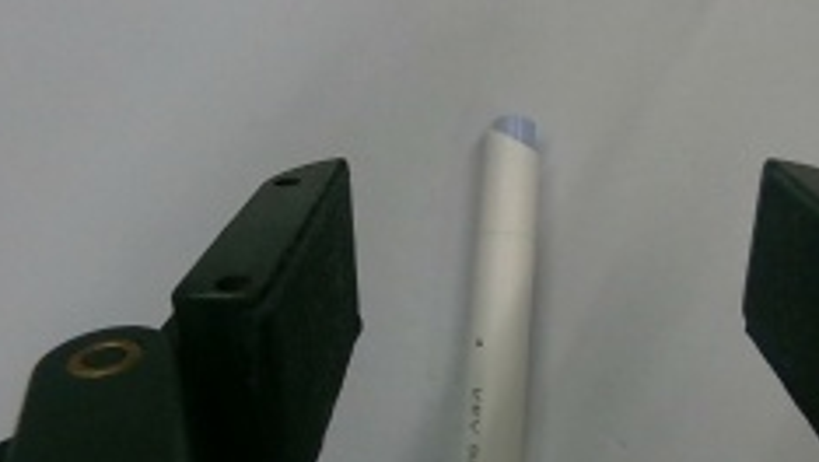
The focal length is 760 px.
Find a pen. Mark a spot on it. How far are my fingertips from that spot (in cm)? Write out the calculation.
Where the fingertips would meet: pixel (568, 262), depth ≈ 11.2 cm
Pen: pixel (495, 407), depth ≈ 15.9 cm
Forward = object depth - fingertip depth = 15.9 - 11.2 = 4.7 cm
Right of the fingertips ≈ -1.1 cm
Down from the fingertips ≈ 3.1 cm
Total distance = √(forward² + right² + down²) = √(4.7² + (-1.1)² + 3.1²) = 5.7 cm
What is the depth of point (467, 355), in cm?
16.5
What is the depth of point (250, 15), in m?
0.193
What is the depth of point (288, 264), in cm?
8.0
